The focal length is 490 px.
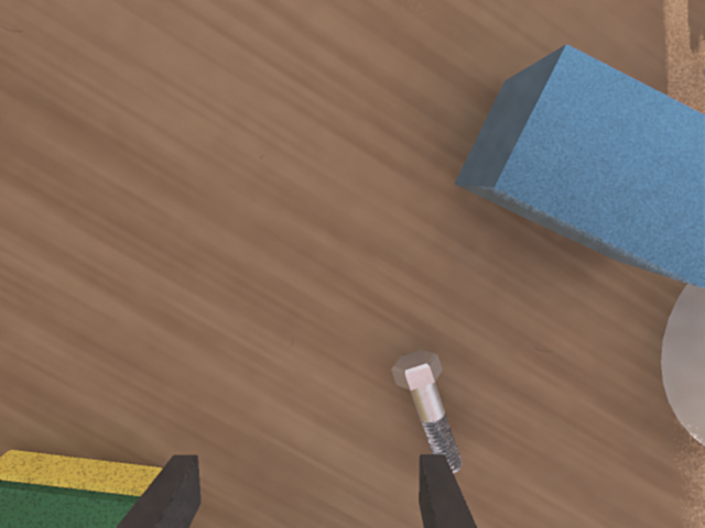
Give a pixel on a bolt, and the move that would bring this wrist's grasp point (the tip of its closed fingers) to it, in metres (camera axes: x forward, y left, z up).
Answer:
[427,402], offset (0.079, -0.036, -0.007)

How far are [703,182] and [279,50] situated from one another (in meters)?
0.134

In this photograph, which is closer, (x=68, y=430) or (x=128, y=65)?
(x=128, y=65)

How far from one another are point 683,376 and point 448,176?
112 mm

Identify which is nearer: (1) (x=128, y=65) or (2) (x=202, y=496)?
(1) (x=128, y=65)

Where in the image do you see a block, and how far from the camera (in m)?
(597, 163), 0.128 m

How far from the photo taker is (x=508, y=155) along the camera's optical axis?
129mm

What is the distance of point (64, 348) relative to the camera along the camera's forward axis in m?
0.185

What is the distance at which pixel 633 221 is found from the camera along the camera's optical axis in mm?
131

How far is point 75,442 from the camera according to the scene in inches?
7.56

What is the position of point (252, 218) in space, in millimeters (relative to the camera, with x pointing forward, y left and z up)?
(177, 36, 17)

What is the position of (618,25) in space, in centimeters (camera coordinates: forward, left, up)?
(16.7, -9.1, 8.2)

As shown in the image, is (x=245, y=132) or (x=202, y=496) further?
(x=202, y=496)

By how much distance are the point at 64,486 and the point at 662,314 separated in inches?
9.07

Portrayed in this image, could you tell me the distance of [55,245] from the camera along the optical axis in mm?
178

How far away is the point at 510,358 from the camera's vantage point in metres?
0.188

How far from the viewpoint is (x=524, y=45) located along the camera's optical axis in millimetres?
168

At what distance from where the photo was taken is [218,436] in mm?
192

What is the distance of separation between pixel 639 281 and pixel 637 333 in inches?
0.82
